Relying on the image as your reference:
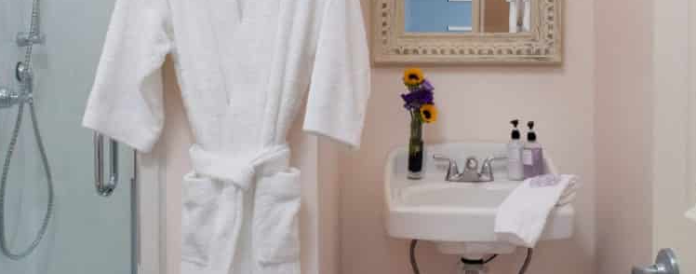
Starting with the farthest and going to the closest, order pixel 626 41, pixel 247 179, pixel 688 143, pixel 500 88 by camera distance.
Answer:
1. pixel 500 88
2. pixel 626 41
3. pixel 247 179
4. pixel 688 143

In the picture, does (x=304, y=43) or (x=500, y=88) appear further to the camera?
(x=500, y=88)

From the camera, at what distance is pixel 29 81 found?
1679 mm

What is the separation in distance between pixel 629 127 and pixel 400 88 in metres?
0.70

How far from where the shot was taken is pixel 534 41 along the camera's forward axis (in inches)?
78.2

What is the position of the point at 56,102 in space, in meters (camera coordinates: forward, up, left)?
(1.72, 0.09, 0.77)

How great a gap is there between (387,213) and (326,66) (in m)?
0.50

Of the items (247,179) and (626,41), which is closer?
(247,179)

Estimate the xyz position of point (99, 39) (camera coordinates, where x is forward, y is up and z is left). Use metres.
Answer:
(1.67, 0.25, 0.64)

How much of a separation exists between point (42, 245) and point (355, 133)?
936 mm

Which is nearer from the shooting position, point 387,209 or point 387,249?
point 387,209

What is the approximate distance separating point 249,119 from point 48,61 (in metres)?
0.65

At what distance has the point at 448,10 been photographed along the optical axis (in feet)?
6.66

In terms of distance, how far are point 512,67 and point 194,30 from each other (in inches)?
41.4

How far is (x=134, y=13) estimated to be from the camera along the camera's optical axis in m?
1.44

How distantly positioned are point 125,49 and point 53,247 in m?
0.64

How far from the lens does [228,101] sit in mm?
1423

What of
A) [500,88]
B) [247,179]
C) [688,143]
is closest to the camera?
[688,143]

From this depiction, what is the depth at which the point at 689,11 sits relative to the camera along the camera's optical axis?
75cm

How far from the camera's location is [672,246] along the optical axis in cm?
82

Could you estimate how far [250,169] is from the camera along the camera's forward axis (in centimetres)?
137

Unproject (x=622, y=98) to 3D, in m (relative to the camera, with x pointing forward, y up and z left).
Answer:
(1.71, 0.11, -0.75)

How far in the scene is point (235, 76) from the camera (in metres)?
1.41
